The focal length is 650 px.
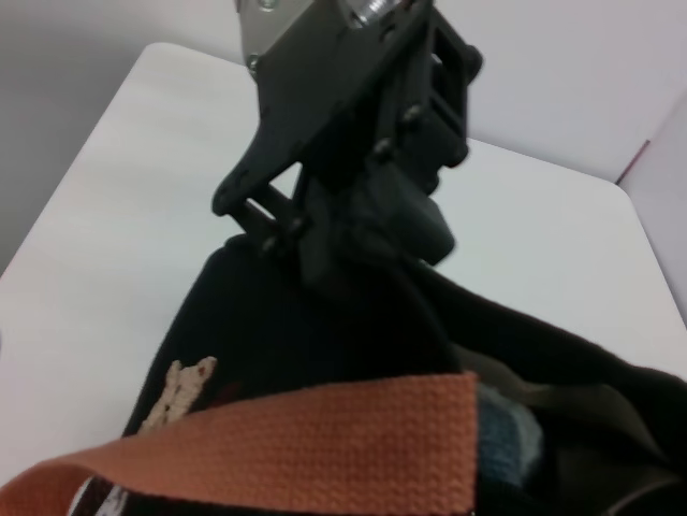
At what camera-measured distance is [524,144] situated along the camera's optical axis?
0.783 meters

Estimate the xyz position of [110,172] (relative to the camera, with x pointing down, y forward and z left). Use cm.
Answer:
(-7.2, 53.8, 19.8)

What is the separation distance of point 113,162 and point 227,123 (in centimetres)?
13.2

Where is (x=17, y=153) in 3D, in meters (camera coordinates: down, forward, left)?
(-0.134, 0.829, 0.420)

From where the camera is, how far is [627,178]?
80.2cm

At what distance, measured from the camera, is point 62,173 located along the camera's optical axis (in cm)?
84.3

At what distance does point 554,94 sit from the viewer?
734mm

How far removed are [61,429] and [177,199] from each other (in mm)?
223

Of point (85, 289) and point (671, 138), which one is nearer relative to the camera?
point (85, 289)

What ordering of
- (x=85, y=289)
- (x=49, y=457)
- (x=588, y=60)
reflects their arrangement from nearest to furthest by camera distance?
(x=49, y=457)
(x=85, y=289)
(x=588, y=60)

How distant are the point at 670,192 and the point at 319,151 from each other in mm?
653

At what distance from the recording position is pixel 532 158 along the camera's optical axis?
786 mm

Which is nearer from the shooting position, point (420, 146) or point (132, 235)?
point (420, 146)

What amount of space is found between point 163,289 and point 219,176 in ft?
0.479

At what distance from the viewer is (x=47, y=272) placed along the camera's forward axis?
449 millimetres

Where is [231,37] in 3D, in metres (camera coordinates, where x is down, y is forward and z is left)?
(-0.239, 0.704, 0.129)

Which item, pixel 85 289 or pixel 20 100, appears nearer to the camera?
pixel 85 289

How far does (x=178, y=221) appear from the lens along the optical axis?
524 mm

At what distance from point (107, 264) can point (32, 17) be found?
0.385 m

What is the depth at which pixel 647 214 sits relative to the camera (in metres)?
0.752

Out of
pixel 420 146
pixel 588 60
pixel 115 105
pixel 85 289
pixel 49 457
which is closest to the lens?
pixel 420 146

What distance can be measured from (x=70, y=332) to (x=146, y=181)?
167mm

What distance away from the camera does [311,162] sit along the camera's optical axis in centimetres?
18.1
